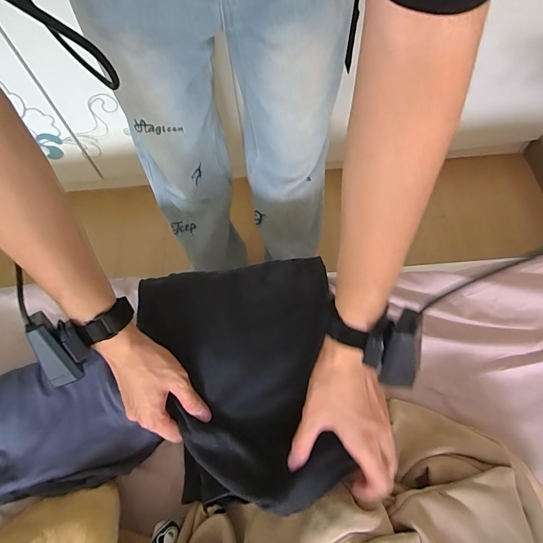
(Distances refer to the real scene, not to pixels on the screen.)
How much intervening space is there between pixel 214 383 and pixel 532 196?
3.768ft

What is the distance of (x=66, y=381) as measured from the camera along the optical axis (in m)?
0.358

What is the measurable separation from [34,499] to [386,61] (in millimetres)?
585

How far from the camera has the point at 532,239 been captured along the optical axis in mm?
1058

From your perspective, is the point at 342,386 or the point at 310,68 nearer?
the point at 342,386

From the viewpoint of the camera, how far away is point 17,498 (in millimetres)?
461

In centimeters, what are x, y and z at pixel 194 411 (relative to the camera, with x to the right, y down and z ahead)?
(-8.8, 15.8, 42.7)

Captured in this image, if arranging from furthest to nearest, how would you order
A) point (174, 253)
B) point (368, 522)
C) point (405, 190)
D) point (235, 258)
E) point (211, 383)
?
point (174, 253) > point (235, 258) > point (211, 383) > point (368, 522) > point (405, 190)

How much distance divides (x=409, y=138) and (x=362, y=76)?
0.188 feet

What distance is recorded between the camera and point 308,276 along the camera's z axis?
21.22 inches

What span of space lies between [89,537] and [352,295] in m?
0.367

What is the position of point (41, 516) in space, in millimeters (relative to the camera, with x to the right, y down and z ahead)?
(-256, 273, 421)

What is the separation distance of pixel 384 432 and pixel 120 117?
960mm

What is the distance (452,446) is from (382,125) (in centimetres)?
37.5

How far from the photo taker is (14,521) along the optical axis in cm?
43.3

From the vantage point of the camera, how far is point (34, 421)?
455 millimetres

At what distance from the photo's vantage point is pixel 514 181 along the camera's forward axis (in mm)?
1177

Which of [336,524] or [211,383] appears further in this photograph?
[211,383]

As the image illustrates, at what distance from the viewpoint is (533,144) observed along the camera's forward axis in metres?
1.172

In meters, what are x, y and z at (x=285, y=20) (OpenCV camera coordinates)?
(0.017, -0.303, 0.456)

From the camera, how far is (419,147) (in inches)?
9.88

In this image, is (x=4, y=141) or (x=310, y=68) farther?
(x=310, y=68)

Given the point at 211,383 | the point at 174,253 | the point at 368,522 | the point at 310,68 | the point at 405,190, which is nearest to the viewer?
the point at 405,190
